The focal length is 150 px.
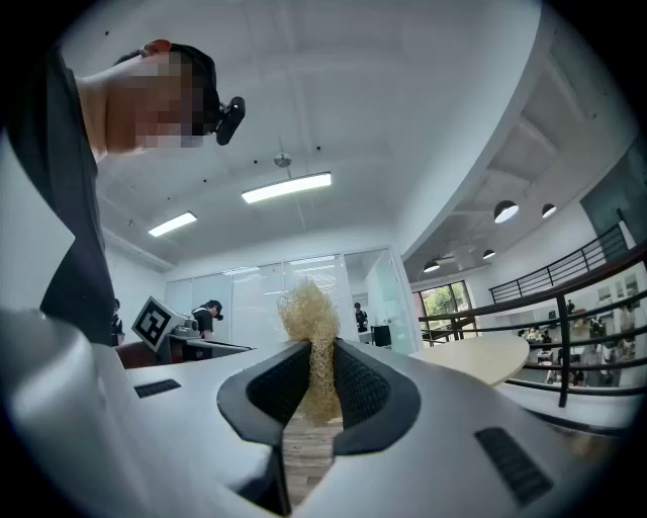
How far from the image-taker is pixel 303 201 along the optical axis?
2923mm

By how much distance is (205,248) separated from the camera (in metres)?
2.953

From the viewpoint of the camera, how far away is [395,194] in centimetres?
247.4

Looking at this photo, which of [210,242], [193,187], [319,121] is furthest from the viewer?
[210,242]

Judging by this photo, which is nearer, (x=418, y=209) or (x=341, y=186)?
(x=418, y=209)

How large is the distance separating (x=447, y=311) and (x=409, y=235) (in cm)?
517.8

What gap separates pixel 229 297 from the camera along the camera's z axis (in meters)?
2.526

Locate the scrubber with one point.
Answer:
[310, 316]

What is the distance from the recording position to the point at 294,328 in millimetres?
95

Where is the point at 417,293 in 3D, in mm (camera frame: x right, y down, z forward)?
(3685, 1259, 5440)

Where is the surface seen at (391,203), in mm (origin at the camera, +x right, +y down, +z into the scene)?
(1309, -1129, 2702)

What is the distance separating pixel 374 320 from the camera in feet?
13.660

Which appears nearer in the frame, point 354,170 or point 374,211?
point 354,170

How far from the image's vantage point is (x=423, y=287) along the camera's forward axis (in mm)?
5219

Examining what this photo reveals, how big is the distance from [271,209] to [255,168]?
92.1 centimetres

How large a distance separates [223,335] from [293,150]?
3353 millimetres

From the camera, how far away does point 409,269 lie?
4.790 meters

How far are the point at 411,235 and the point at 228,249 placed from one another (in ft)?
11.347
